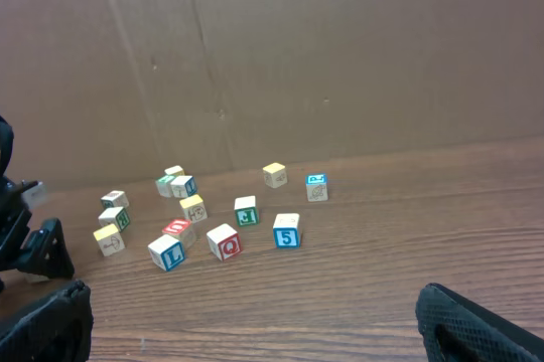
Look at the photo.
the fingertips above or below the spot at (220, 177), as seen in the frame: below
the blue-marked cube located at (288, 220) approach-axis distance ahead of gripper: 27cm
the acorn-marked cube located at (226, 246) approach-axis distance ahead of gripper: 26cm
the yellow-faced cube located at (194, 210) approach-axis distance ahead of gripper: 35cm
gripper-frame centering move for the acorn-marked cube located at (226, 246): left: 5cm, down: 17cm
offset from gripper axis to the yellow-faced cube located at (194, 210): left: 10cm, down: 17cm
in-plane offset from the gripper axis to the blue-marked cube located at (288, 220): right: 3cm, down: 14cm
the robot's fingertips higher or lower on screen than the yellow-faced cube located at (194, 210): lower
